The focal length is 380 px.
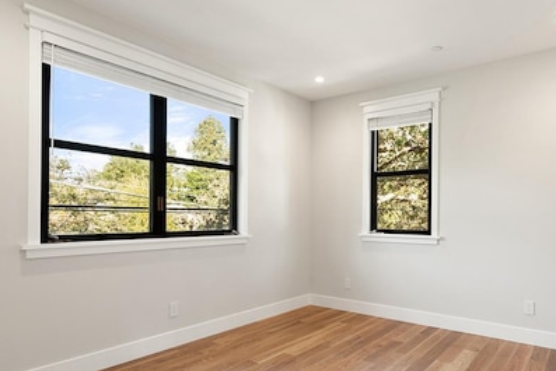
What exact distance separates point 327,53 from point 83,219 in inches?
94.1

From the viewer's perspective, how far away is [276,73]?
4.10 metres

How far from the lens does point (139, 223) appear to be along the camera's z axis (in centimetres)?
337

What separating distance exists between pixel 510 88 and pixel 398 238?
1.84 meters

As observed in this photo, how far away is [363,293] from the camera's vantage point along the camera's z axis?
14.2 ft

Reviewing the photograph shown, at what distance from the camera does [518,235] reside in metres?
3.16

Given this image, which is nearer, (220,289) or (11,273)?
(11,273)

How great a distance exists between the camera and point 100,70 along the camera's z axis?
3.10m

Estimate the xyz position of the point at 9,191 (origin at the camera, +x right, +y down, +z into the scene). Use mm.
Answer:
(-1638, 43, 2700)

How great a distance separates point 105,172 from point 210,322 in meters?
1.62

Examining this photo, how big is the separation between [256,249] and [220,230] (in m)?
0.48

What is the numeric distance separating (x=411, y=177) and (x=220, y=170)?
202 centimetres

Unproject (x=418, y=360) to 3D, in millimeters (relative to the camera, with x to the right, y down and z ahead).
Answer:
(1118, 1395, 2871)

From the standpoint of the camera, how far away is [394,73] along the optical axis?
152 inches

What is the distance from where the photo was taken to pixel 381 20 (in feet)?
9.32

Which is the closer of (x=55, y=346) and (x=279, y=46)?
(x=55, y=346)

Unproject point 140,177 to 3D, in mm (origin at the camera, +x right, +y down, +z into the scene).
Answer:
(-1094, -62, 3394)

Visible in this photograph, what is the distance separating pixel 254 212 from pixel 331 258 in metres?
1.18

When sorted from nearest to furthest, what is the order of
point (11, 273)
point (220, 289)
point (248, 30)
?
point (11, 273) < point (248, 30) < point (220, 289)

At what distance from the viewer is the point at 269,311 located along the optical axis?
14.0ft

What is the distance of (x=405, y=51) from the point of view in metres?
3.32

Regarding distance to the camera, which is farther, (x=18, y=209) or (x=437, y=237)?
(x=437, y=237)

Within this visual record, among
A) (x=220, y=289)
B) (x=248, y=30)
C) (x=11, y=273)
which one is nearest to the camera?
(x=11, y=273)
